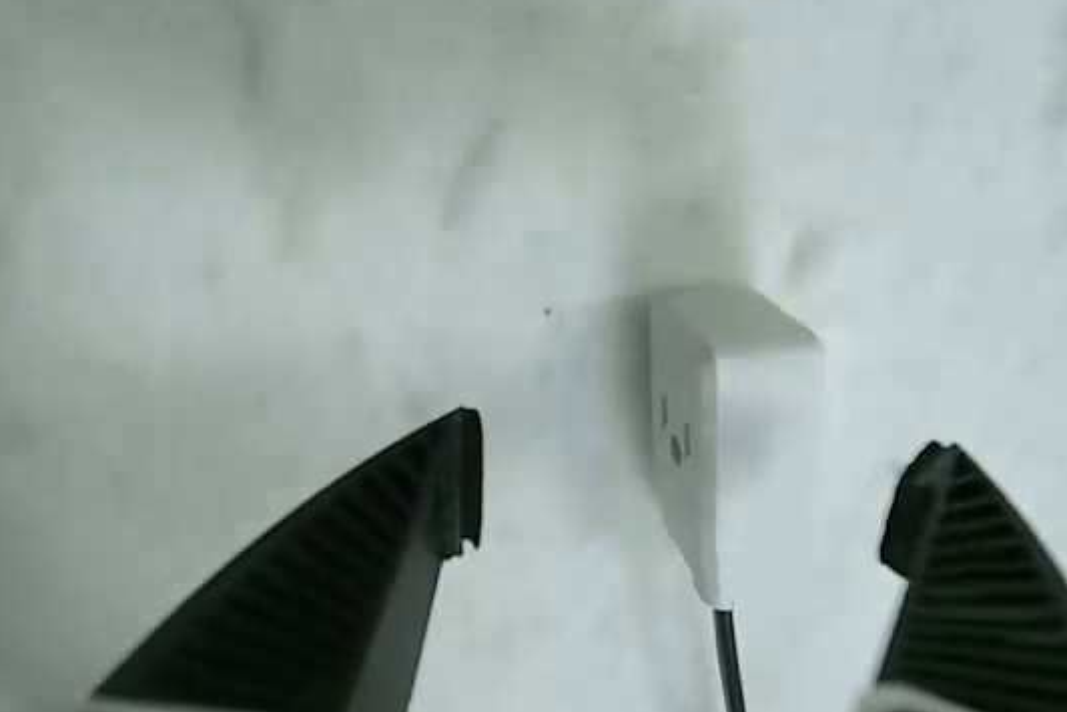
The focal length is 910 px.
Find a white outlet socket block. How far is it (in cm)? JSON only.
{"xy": [735, 362], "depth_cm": 14.2}
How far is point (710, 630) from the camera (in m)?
0.207
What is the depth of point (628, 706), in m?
0.214
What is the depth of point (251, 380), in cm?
18.4
